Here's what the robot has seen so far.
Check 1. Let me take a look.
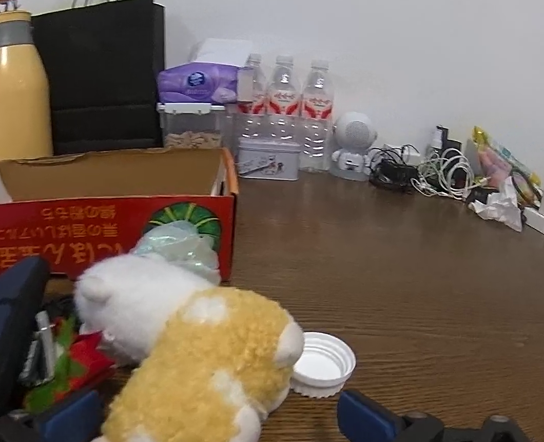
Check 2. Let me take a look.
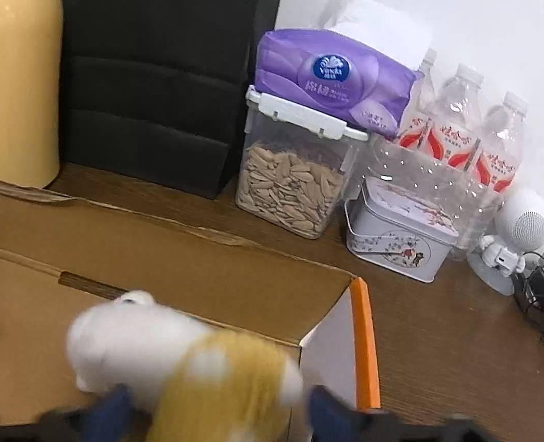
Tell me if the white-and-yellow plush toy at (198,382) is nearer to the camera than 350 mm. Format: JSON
{"estimate": true}
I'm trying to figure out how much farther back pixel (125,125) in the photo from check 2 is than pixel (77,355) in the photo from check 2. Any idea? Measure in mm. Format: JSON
{"estimate_mm": 218}
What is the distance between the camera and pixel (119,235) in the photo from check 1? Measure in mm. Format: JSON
{"estimate_mm": 266}
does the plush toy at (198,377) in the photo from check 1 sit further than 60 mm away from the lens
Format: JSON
{"estimate": true}
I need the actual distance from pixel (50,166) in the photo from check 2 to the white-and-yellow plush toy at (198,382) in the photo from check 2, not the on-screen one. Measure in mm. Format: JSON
{"estimate_mm": 306}
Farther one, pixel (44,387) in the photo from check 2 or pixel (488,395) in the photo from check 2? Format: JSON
{"estimate": "pixel (488,395) in the photo from check 2"}
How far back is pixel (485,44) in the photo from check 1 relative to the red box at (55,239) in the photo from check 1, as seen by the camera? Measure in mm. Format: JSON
{"estimate_mm": 451}
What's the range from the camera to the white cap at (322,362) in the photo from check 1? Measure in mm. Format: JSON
{"estimate_mm": 197}
